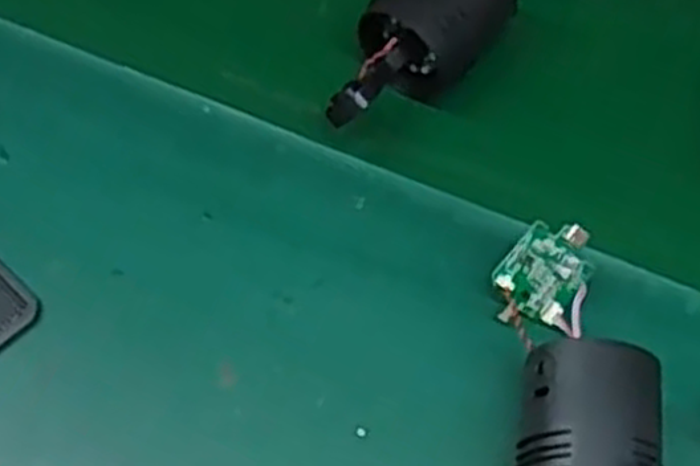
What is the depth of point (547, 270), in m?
0.445
